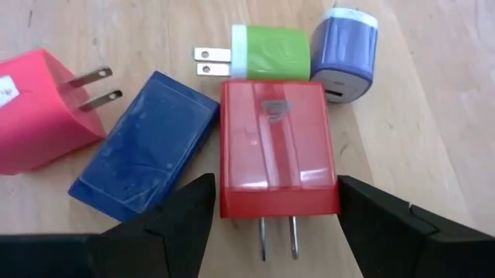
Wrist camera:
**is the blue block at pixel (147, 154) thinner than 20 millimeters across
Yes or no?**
No

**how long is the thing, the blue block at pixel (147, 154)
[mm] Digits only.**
59

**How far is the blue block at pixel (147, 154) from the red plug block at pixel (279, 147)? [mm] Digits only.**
51

